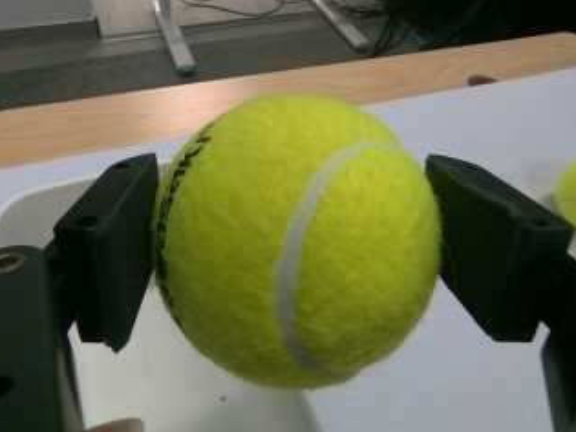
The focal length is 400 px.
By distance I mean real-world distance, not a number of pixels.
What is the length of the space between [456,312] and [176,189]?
0.259 meters

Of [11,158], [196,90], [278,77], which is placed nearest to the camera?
[11,158]

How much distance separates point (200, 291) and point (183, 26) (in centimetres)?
186.0

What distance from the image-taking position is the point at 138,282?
0.087m

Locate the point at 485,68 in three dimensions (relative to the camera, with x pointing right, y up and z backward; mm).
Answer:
(255, 191, -528)

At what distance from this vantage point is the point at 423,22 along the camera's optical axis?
5.828 feet

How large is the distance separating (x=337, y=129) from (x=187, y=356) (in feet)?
0.654

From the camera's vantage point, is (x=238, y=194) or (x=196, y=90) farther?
(x=196, y=90)

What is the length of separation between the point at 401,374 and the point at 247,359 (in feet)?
0.678

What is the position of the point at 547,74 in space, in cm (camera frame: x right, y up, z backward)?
(31.6, 17.3, -50.0)

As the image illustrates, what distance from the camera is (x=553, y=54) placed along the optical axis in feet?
1.896

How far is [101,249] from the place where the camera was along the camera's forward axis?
0.232 ft

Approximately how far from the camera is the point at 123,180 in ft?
0.287

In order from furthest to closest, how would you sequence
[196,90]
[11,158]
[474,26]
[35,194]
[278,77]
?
[474,26] → [278,77] → [196,90] → [11,158] → [35,194]

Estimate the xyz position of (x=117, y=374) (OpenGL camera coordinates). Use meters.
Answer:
(-0.096, -0.089, -0.217)

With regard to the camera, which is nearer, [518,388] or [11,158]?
[518,388]

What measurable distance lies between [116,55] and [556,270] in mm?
1711

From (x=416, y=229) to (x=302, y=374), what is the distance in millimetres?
32

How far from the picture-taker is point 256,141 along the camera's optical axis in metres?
0.066

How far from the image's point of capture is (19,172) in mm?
298

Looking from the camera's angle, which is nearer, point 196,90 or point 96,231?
point 96,231

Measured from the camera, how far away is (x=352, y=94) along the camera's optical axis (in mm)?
452

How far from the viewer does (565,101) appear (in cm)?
46.8
